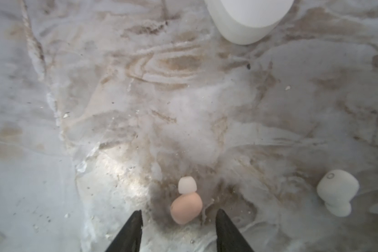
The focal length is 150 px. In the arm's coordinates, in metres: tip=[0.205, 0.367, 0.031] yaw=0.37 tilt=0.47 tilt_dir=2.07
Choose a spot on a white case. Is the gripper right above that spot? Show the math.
White case: pixel (247, 17)
Spot straight below the gripper: (177, 218)
Error right in the image ≈ 0.038 m
Error up in the image ≈ 0.106 m
Image right, in the arm's axes = (cos(yaw), sin(yaw)) = (cos(0.37), sin(0.37)) = (0.932, 0.362)
Image up, in the arm's axes = (-sin(yaw), cos(yaw)) = (-0.362, 0.932)
Move = error right × image right + error up × image up = 0.038 × (0.932, 0.362) + 0.106 × (-0.362, 0.932) = (-0.003, 0.113) m
Goal = tip + move = (0.205, 0.367) + (-0.003, 0.113) = (0.202, 0.480) m
Length of the move = √((-0.003)² + 0.113²) = 0.113 m
Lined up (within 0.02 m)? 0.113 ≥ 0.02, so no
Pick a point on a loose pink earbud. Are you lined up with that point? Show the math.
Loose pink earbud: pixel (186, 206)
Spot straight below the gripper: (177, 218)
Error right in the image ≈ 0.006 m
Error up in the image ≈ 0.006 m
Image right, in the arm's axes = (cos(yaw), sin(yaw)) = (cos(0.37), sin(0.37)) = (0.932, 0.362)
Image up, in the arm's axes = (-sin(yaw), cos(yaw)) = (-0.362, 0.932)
Move = error right × image right + error up × image up = 0.006 × (0.932, 0.362) + 0.006 × (-0.362, 0.932) = (0.003, 0.008) m
Goal = tip + move = (0.205, 0.367) + (0.003, 0.008) = (0.208, 0.375) m
Length of the move = √(0.003² + 0.008²) = 0.009 m
Lined up (within 0.02 m)? 0.009 < 0.02, so yes
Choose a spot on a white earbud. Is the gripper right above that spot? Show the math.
White earbud: pixel (337, 189)
Spot straight below the gripper: (177, 218)
Error right in the image ≈ 0.096 m
Error up in the image ≈ 0.018 m
Image right, in the arm's axes = (cos(yaw), sin(yaw)) = (cos(0.37), sin(0.37)) = (0.932, 0.362)
Image up, in the arm's axes = (-sin(yaw), cos(yaw)) = (-0.362, 0.932)
Move = error right × image right + error up × image up = 0.096 × (0.932, 0.362) + 0.018 × (-0.362, 0.932) = (0.083, 0.052) m
Goal = tip + move = (0.205, 0.367) + (0.083, 0.052) = (0.288, 0.419) m
Length of the move = √(0.083² + 0.052²) = 0.098 m
Lined up (within 0.02 m)? 0.098 ≥ 0.02, so no
